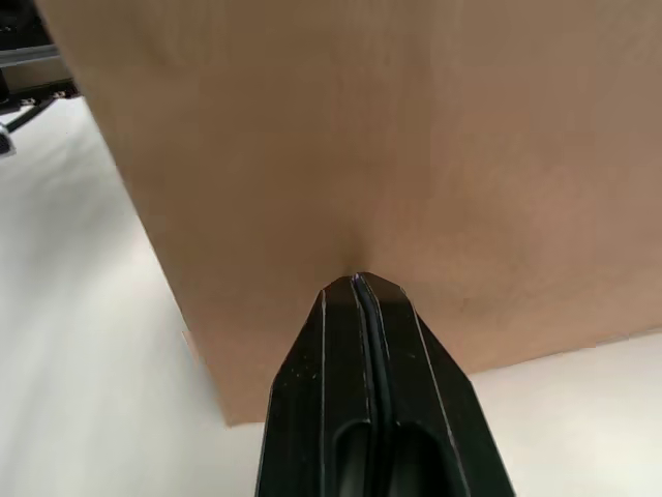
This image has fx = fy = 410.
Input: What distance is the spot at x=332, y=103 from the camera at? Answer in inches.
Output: About 2.8 in.
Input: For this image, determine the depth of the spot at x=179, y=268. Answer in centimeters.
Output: About 9.1 cm.
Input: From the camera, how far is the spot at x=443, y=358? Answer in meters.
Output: About 0.065 m.
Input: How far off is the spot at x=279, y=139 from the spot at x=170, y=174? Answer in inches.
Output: About 0.8 in.
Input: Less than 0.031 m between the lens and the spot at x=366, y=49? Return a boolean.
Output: False
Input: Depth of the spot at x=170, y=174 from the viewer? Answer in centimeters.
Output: About 7.6 cm.
